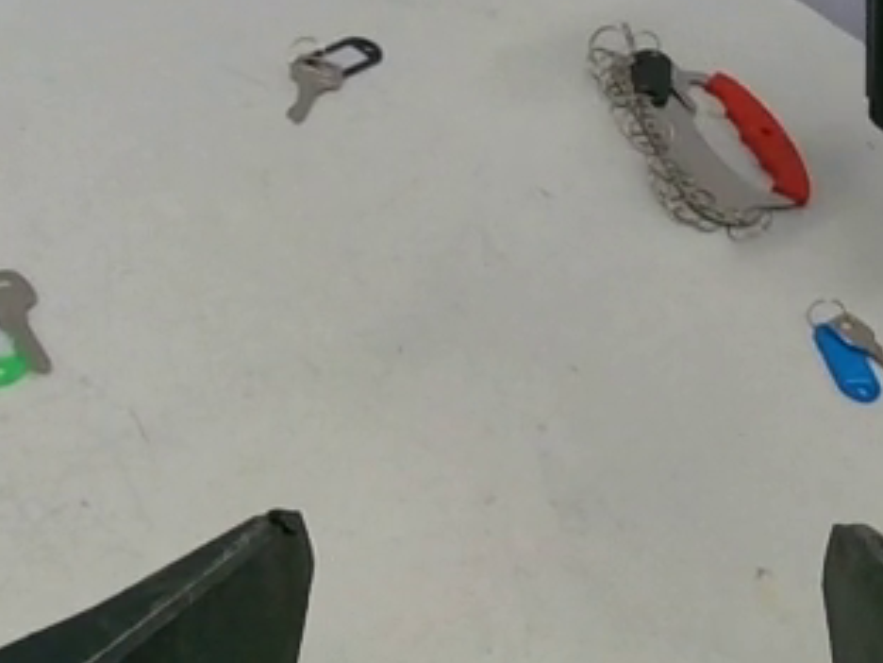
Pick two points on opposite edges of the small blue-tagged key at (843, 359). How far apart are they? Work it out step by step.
True size ≈ 4.3 cm
Opposite edges: (820, 327), (874, 400)
Size in the image = √((874 - 820)² + (400 - 327)²) = 91 px
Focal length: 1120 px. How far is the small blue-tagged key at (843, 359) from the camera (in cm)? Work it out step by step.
Distance = focal length · true size / size in the image = 1120 · 4.3 / 91 = 52.9 cm
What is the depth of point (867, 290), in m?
0.557
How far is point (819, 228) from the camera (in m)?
0.582
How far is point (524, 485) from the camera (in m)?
0.414
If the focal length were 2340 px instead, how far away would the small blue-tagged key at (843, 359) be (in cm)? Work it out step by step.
Distance = focal length · true size / size in the image = 2340 · 4.3 / 91 = 110.6 cm
